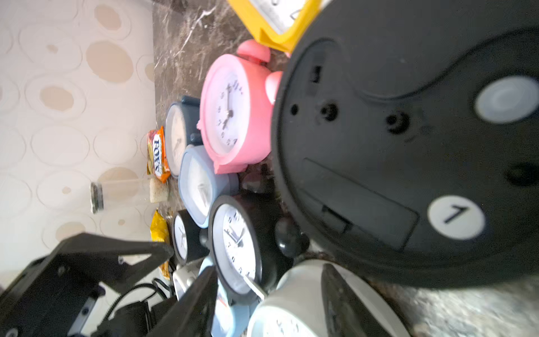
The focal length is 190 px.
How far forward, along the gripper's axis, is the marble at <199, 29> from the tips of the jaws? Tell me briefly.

Roughly 316mm.

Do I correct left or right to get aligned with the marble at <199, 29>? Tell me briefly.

Left.

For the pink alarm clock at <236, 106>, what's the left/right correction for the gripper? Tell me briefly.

35mm left or so.

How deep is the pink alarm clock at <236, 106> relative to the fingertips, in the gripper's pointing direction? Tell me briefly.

About 143mm along the axis.

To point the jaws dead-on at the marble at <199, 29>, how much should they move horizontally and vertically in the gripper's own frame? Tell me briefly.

You'd move 120mm left and 139mm up.

